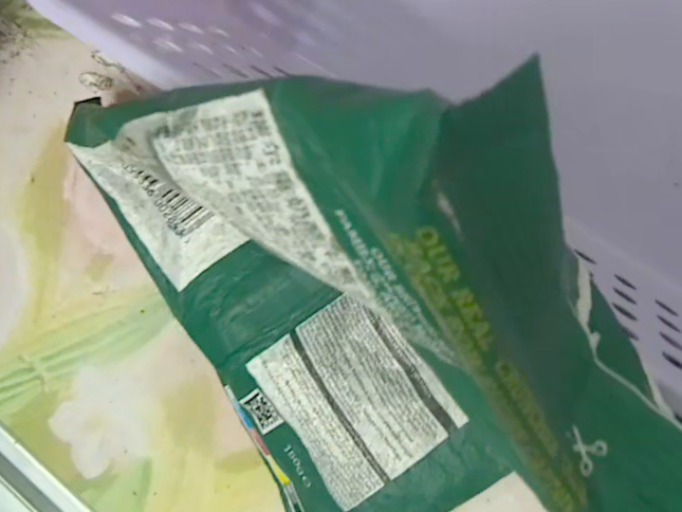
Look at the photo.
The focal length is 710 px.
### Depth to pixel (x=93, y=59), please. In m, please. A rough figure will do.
Around 0.30 m

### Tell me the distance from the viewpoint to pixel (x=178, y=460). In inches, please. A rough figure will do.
Around 12 in

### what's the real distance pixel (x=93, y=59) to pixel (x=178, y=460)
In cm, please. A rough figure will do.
Around 15 cm

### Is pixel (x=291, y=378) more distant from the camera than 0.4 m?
No

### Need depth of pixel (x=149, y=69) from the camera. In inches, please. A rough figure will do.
Around 8 in

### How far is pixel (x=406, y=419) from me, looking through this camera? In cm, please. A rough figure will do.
Around 26 cm

